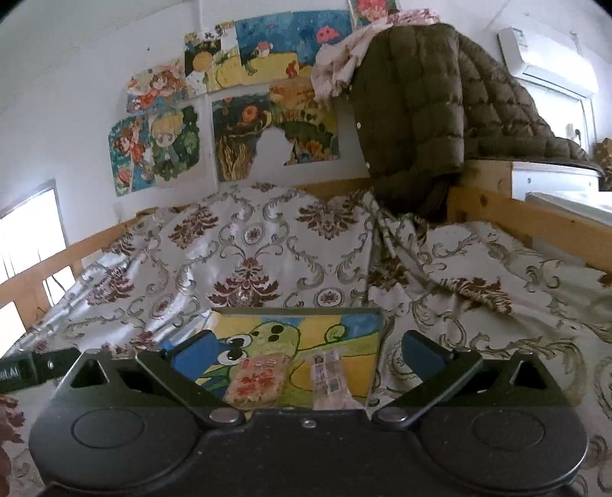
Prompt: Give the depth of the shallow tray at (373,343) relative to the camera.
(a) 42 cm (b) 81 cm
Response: (a) 42 cm

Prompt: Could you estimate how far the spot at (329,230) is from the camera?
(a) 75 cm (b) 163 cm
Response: (a) 75 cm

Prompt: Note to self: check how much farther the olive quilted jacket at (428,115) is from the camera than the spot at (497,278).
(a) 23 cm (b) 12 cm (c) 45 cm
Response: (a) 23 cm

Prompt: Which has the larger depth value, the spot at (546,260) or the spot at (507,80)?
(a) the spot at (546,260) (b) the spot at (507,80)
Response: (b) the spot at (507,80)

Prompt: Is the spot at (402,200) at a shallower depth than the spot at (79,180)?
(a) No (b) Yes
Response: (b) Yes

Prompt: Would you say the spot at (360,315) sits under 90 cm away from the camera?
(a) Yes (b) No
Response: (a) Yes

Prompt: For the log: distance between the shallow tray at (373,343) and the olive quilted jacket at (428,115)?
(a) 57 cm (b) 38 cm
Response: (a) 57 cm

